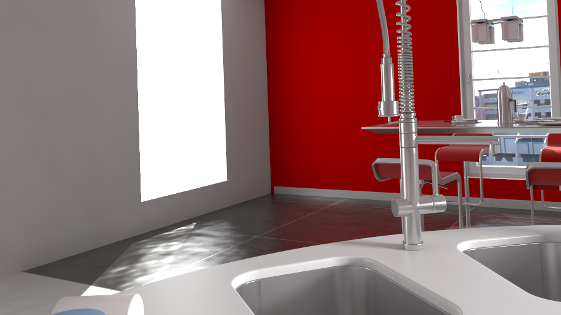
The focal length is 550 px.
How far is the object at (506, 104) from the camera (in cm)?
381.9
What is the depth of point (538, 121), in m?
3.703
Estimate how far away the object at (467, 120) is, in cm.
422.1
